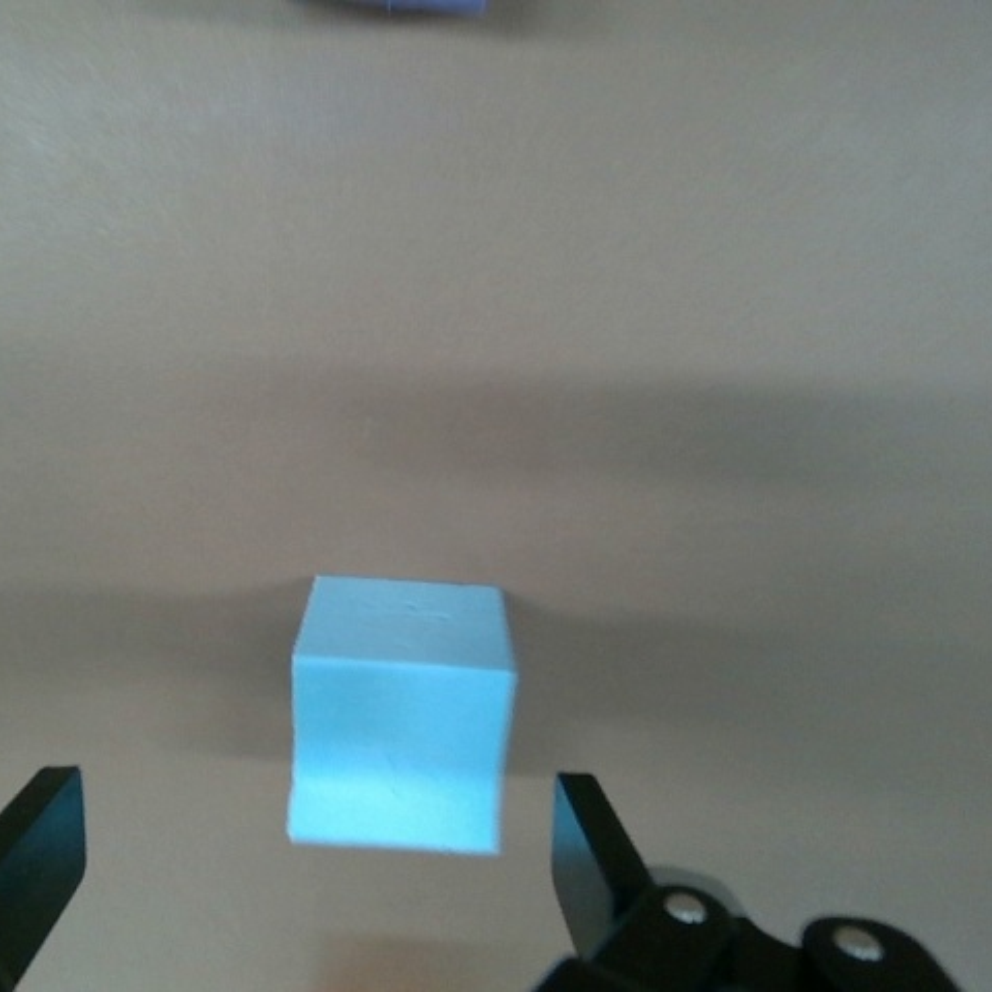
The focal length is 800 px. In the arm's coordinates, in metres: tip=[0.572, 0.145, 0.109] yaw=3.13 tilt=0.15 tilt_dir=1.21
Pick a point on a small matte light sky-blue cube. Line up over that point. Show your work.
Small matte light sky-blue cube: at (404, 670)
Where the gripper would land: (347, 668)
Error right in the image ≈ 0.015 m
Error up in the image ≈ 0.000 m
Image right, in the arm's axes = (cos(yaw), sin(yaw)) = (cos(3.13), sin(3.13)) = (-1.000, 0.012)
Image up, in the arm's axes = (-sin(yaw), cos(yaw)) = (-0.012, -1.000)
Move = error right × image right + error up × image up = 0.015 × (-1.000, 0.012) + 0.000 × (-0.012, -1.000) = (-0.015, 0.000) m
Goal = tip + move = (0.572, 0.145) + (-0.015, 0.000) = (0.557, 0.145) m
Length of the move = √((-0.015)² + 0.000²) = 0.015 m
Lined up before the move (within 0.02 m)? 0.015 < 0.02, so yes
